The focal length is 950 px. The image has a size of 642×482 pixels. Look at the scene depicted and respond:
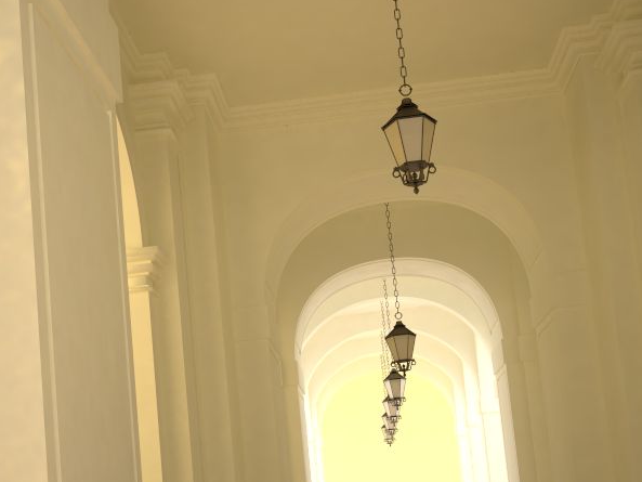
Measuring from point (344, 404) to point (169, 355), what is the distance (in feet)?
93.7

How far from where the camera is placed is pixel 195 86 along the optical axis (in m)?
11.8

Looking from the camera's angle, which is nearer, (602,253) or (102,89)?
(102,89)

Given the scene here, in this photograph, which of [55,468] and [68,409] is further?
[68,409]

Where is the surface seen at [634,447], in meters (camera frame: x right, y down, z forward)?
(3.49, 2.29, 10.42)

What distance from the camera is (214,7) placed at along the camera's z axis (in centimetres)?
1036

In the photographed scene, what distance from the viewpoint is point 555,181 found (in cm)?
1237

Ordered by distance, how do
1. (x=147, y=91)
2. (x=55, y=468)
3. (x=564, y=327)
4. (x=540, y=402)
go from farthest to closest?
(x=540, y=402) → (x=564, y=327) → (x=147, y=91) → (x=55, y=468)

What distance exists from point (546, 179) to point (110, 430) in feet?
30.0

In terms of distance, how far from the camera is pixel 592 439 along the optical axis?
37.5 ft

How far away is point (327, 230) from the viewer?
56.0ft

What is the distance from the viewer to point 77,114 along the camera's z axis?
14.5ft

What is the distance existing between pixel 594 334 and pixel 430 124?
4422mm

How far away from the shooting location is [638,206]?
1091cm

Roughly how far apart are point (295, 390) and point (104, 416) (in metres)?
12.3

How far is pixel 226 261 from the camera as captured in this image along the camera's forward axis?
12.2m

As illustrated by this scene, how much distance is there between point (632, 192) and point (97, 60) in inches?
304

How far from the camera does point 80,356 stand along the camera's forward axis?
392 cm

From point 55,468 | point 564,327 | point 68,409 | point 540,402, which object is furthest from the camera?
point 540,402

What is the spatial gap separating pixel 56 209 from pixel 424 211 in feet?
44.3

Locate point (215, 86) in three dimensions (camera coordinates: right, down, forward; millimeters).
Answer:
(-1275, -1831, 11910)

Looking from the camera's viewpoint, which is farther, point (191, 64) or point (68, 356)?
point (191, 64)

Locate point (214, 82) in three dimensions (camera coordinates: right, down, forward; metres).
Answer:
(-1.28, -1.86, 11.83)
